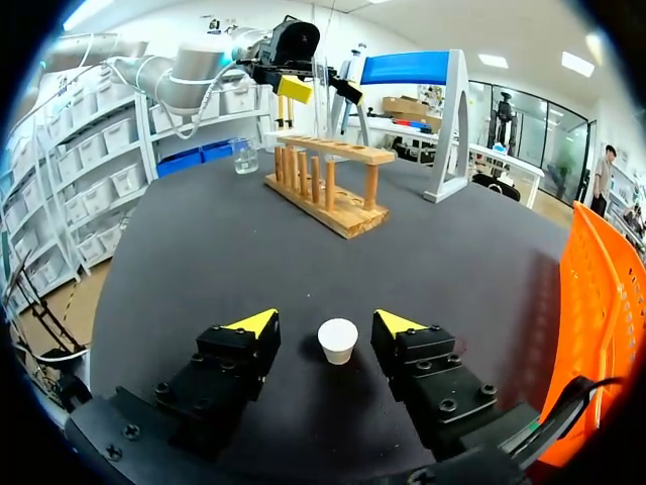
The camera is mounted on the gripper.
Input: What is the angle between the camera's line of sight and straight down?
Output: About 55°.
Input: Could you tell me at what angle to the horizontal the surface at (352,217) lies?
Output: About 2°.
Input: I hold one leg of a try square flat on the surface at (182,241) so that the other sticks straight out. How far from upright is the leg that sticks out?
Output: About 0°.
